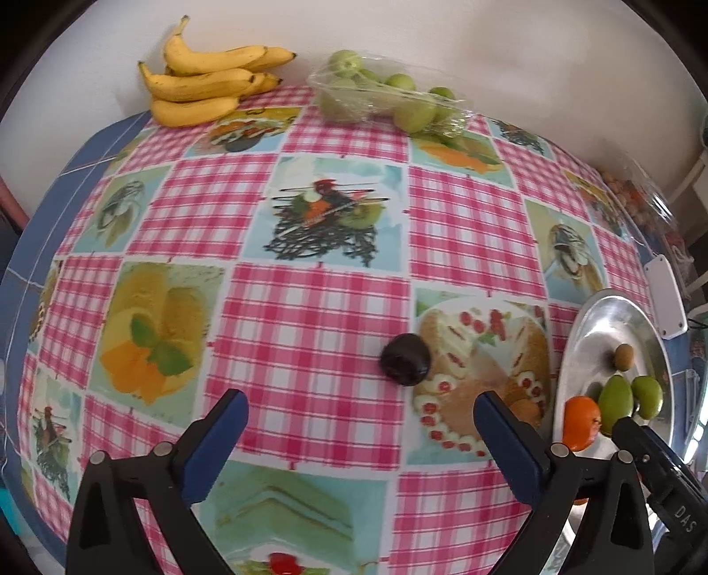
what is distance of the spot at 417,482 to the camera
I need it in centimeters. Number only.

13.7

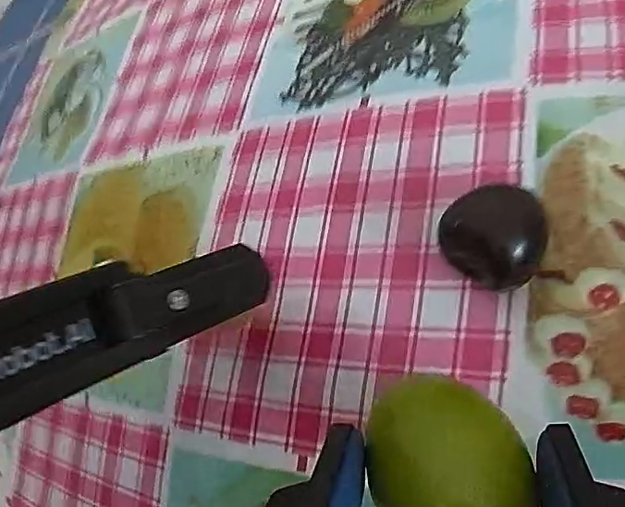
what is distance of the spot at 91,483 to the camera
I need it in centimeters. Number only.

22.3

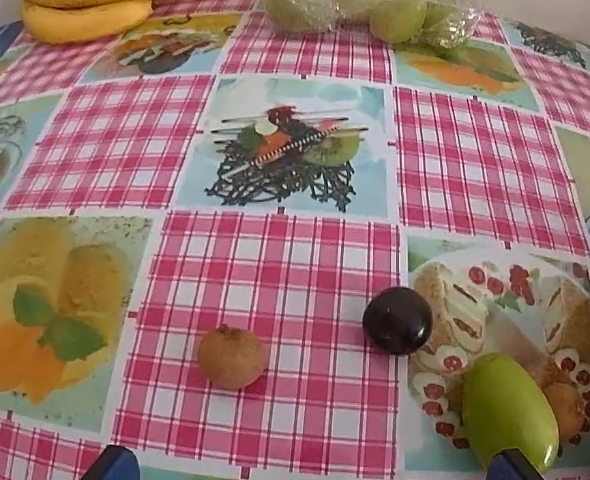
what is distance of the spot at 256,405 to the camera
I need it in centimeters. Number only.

16.5

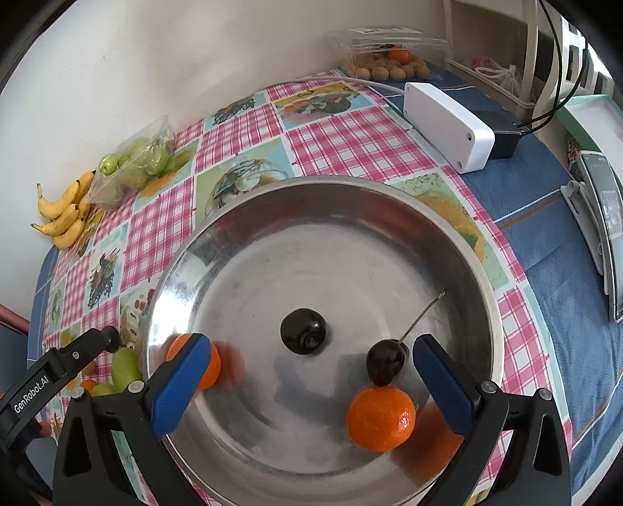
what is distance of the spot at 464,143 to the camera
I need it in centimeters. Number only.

15.1

